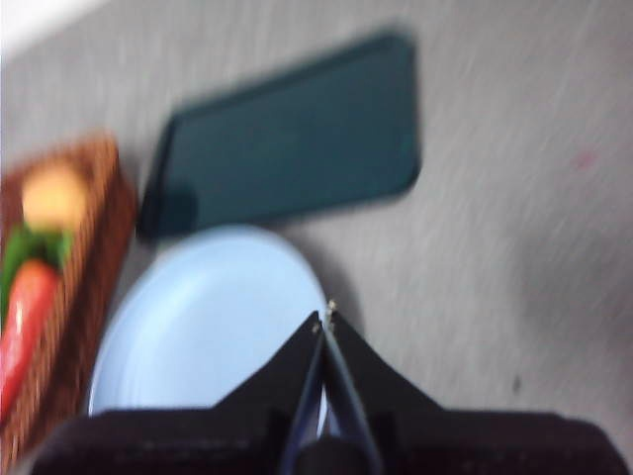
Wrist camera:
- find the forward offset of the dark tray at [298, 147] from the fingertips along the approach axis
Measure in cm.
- 25.8 cm.
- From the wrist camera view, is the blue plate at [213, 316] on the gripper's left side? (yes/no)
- Yes.
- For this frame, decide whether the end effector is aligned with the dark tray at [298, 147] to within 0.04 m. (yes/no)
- Yes.
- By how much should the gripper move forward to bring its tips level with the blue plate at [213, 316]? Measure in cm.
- 19.2 cm.
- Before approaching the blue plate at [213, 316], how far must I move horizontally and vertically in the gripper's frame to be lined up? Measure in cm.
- 8.6 cm left; 10.9 cm down.
